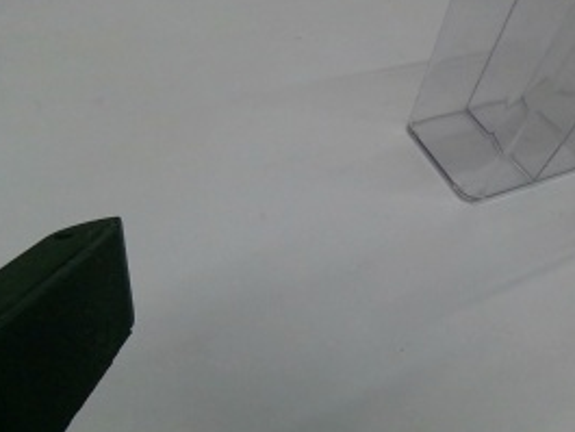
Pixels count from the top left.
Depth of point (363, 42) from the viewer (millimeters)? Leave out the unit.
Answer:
295
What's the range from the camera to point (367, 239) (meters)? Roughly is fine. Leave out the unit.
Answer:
0.20
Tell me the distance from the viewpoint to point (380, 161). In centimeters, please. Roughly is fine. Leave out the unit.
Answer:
23
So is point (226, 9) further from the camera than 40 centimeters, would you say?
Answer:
Nope
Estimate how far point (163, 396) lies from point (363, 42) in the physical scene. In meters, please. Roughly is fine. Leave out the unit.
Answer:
0.23
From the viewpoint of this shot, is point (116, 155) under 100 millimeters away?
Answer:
Nope
